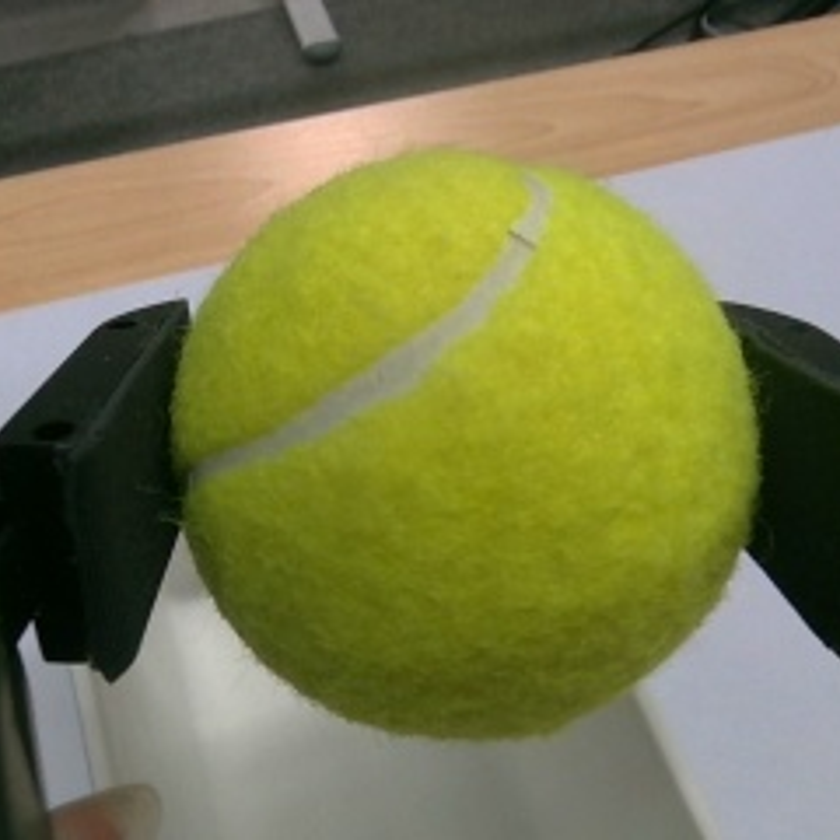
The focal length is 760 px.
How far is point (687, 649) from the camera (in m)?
0.236
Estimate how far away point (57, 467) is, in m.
0.074
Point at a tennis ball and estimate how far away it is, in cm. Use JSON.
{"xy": [463, 411], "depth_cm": 7.3}
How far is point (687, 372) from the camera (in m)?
0.079
